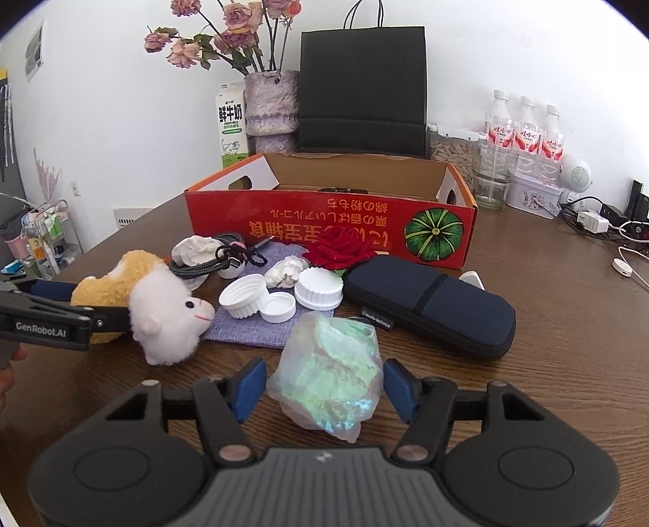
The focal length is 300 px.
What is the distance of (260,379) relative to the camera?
120mm

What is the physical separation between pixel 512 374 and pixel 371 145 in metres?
0.497

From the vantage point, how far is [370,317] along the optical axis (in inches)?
9.14

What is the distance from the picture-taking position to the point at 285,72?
1.789 feet

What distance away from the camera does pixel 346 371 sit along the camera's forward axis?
12.0 cm

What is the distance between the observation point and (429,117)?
589 mm

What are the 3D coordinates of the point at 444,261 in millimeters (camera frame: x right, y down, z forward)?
(125, -4, 299)

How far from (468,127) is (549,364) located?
55.9cm

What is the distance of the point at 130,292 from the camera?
0.206 metres

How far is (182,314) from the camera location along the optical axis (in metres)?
0.191

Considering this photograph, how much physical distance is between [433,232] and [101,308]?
0.294 m

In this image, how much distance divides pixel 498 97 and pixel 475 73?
8.1cm

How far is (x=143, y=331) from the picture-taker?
173mm

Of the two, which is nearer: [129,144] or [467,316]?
[467,316]

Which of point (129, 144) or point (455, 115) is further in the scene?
point (129, 144)

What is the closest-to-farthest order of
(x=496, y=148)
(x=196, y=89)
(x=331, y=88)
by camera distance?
1. (x=496, y=148)
2. (x=331, y=88)
3. (x=196, y=89)

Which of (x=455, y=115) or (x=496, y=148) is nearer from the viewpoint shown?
(x=496, y=148)

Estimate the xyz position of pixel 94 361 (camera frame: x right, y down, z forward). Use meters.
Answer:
(-0.200, 0.079, 0.195)

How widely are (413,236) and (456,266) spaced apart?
2.28 inches

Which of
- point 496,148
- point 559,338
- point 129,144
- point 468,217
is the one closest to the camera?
point 559,338

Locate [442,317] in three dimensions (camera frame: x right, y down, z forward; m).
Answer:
(0.083, 0.037, 0.198)

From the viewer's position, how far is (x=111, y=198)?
109.1cm

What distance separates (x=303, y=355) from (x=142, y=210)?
119.3cm
